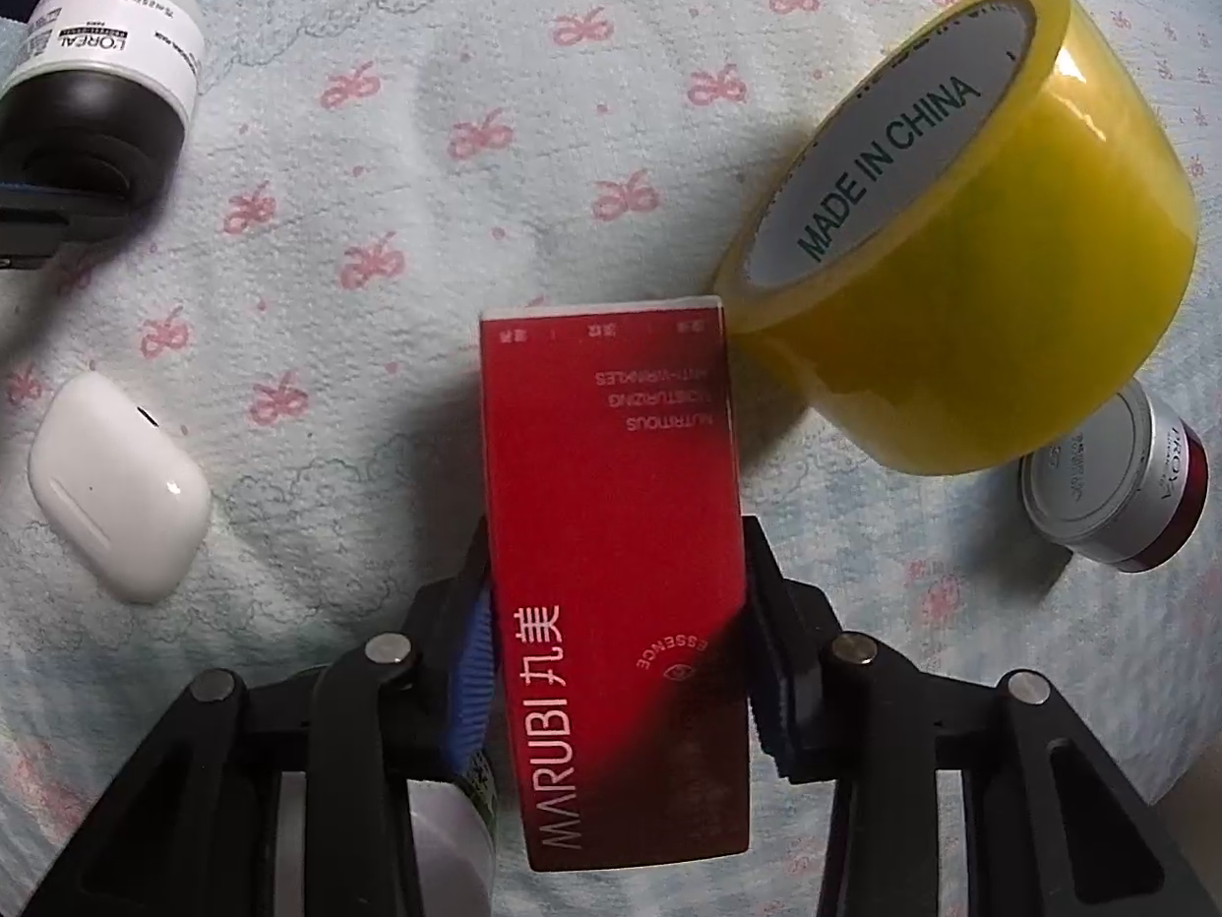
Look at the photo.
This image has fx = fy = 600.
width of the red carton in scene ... 39 mm.
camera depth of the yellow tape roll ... 61 mm.
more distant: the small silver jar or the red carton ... The small silver jar.
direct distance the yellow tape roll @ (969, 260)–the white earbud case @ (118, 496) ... 171 mm.
